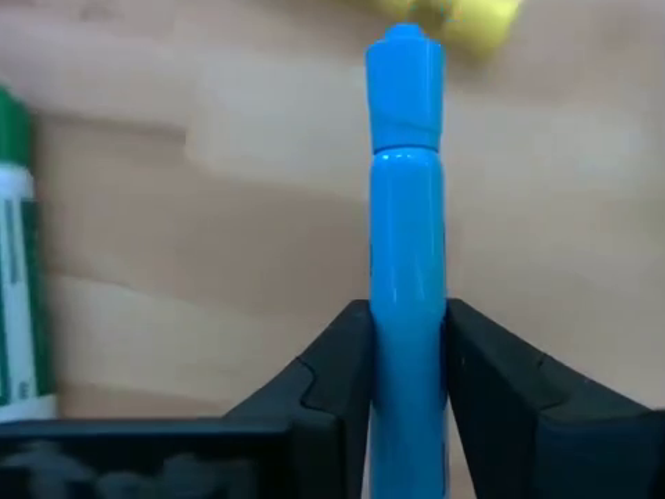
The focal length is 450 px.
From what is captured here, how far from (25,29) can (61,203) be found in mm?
65

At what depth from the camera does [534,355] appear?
2.88 inches

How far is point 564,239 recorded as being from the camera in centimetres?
14.3

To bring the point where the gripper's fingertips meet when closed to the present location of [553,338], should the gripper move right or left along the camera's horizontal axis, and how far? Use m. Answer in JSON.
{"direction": "right", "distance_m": 0.052}

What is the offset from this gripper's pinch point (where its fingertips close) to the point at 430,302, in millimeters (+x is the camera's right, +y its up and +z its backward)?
(1, 6, 14)

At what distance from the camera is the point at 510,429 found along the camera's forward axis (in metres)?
0.066

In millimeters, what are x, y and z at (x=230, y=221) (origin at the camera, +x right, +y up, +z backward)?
(-34, 10, -158)

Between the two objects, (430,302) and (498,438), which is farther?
(430,302)

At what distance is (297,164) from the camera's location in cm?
15.6

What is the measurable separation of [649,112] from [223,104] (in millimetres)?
145

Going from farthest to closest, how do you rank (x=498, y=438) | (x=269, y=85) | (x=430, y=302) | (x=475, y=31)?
(x=269, y=85) → (x=475, y=31) → (x=430, y=302) → (x=498, y=438)

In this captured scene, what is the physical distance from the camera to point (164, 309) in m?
0.159

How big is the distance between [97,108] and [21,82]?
0.099 ft

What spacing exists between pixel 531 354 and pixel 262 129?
118 mm

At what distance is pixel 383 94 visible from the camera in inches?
3.88

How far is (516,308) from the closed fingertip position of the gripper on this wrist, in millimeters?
54

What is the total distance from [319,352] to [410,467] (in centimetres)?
3.7

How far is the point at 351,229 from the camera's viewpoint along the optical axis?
0.500 feet

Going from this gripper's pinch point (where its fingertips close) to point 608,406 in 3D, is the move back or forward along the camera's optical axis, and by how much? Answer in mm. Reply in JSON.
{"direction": "back", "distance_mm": 51}

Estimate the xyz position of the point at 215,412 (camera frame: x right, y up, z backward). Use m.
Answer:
(-0.039, -0.054, -0.155)

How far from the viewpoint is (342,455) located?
0.057 meters

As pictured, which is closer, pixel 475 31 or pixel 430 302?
pixel 430 302

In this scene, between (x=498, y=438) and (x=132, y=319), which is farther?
(x=132, y=319)

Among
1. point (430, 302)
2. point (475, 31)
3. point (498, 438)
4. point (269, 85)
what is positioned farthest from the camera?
point (269, 85)

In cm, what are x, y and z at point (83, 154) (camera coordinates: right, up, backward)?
(-8.7, 3.3, -16.5)

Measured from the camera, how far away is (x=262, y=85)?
15.9 centimetres

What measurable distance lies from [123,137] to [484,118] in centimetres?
12.5
